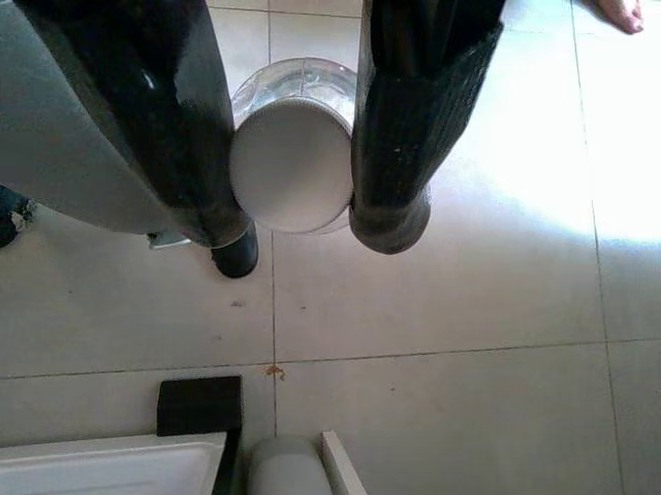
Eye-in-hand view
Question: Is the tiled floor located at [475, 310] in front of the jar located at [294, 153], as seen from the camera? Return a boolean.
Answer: False

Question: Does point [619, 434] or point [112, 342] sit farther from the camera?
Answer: Point [619, 434]

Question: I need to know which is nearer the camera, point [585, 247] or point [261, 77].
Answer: Point [261, 77]

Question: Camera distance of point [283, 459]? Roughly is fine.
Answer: 530 millimeters

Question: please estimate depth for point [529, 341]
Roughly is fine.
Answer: 707 millimeters

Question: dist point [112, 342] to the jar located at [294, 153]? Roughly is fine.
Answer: 625 millimeters

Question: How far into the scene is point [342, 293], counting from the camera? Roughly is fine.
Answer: 662 millimeters

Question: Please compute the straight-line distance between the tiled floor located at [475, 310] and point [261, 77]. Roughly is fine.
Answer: 659 millimeters

